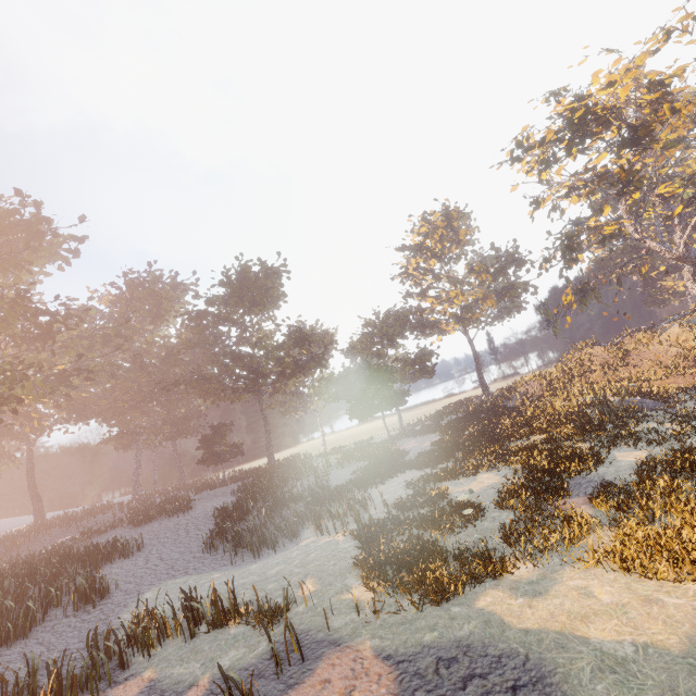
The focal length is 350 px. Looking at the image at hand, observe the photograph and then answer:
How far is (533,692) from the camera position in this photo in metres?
5.88

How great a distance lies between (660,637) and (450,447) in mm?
20053

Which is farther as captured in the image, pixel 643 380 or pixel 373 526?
pixel 643 380

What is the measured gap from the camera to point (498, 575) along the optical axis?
367 inches

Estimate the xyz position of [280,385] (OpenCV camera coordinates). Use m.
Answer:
(-9.63, 5.32, 49.31)

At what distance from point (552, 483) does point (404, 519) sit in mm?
6114

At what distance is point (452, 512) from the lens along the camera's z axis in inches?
561

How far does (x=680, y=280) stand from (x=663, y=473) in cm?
6818

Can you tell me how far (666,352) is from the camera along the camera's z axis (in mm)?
31938

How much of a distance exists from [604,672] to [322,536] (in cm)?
1233

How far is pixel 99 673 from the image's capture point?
995 cm

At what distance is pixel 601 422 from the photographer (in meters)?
18.6

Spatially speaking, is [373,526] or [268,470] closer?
[373,526]

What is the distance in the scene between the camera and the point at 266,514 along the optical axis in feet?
71.7

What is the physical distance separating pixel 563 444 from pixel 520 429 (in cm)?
694

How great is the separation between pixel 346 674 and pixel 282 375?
112 feet

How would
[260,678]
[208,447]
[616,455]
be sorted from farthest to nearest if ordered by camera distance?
[208,447]
[616,455]
[260,678]

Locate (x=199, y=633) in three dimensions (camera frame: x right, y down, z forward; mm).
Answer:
(-4649, 8940, 10898)

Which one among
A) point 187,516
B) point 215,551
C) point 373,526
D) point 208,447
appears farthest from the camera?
point 208,447

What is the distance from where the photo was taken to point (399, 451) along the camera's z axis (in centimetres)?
3000

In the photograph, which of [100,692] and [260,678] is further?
[100,692]

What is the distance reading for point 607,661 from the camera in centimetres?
603

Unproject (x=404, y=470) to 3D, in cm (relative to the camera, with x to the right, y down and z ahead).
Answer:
(375, 820, 2333)
